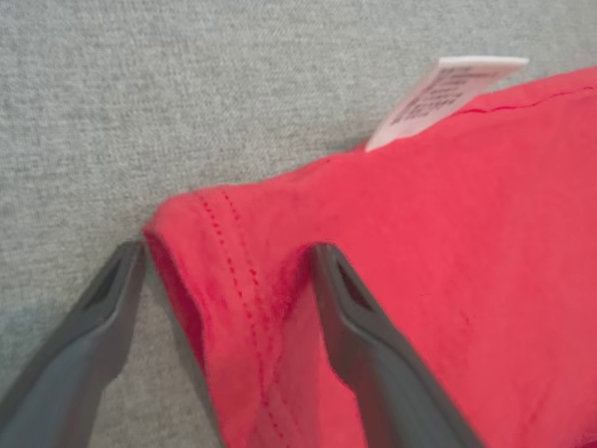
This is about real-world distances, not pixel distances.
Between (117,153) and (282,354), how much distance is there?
0.199ft

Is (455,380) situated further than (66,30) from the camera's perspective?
Yes

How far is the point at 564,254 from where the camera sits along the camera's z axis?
15.9 centimetres

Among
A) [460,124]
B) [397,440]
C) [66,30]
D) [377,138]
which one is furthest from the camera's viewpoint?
[460,124]

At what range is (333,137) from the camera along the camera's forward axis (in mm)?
122

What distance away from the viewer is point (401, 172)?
130 millimetres

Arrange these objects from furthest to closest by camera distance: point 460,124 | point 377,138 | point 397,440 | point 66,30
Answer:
point 460,124, point 377,138, point 66,30, point 397,440

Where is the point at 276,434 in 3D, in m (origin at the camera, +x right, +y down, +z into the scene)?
(-0.005, 0.048, 0.095)

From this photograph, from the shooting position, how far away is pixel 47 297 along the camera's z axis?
0.08 m

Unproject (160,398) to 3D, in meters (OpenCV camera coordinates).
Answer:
(-0.030, 0.038, 0.087)

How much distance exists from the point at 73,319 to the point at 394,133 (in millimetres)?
96

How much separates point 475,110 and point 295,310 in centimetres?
9.5

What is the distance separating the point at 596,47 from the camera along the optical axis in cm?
20.0

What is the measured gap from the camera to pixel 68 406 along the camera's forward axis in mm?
60

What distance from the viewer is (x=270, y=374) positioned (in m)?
0.10

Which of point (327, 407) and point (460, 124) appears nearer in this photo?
point (327, 407)

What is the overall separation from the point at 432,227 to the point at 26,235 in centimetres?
10.8

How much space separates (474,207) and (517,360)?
0.157 feet

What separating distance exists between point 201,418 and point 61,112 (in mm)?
76

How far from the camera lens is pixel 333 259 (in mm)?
98

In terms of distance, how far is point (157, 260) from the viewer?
9.1 cm

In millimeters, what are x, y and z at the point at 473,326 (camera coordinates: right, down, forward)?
(50, 30, 132)

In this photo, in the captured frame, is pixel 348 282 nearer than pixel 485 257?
Yes
